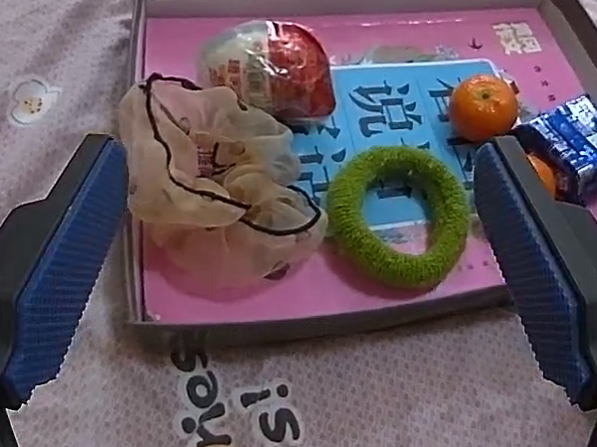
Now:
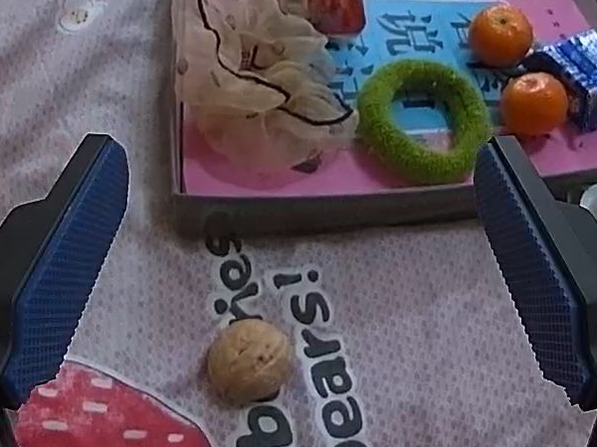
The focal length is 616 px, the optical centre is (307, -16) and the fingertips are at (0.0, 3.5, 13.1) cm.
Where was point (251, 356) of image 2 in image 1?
out of view
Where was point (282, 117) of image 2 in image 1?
[243, 229]
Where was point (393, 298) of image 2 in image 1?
[366, 412]
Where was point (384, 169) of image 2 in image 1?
[356, 273]
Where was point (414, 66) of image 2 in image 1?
[387, 156]
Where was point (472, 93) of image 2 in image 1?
[451, 182]
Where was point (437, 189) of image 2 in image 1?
[410, 302]
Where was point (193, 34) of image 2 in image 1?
[142, 149]
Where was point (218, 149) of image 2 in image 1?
[178, 262]
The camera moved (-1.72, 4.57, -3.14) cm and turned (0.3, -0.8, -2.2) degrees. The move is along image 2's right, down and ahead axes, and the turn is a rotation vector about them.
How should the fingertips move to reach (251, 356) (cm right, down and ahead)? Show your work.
Match in image 1: out of view, so can't triangulate
Depth by eye ≈ 20.0 cm
Right of the camera ≈ -2.1 cm
Down from the camera ≈ 14.0 cm
Offset = (right, down, depth) - fingertips = (-2.1, 14.0, 20.0) - (0.0, 3.5, 13.1) = (-2.1, 10.5, 6.9) cm
Would closing now pinch that exact spot? no
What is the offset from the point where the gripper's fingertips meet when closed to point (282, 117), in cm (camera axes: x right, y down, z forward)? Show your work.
Match in image 1: (243, 229)
Lens distortion: too large to triangulate
Depth by eye ≈ 28.7 cm
Right of the camera = (x - centre x) × depth / focal length = (282 - 307) × 28.7 / 616 = -1.2 cm
Down from the camera = (y - centre y) × depth / focal length = (117 - (-16)) × 28.7 / 616 = 6.2 cm
Offset = (right, down, depth) - fingertips = (-1.2, 6.2, 28.7) - (0.0, 3.5, 13.1) = (-1.2, 2.7, 15.6) cm
Would closing now pinch that exact spot? no
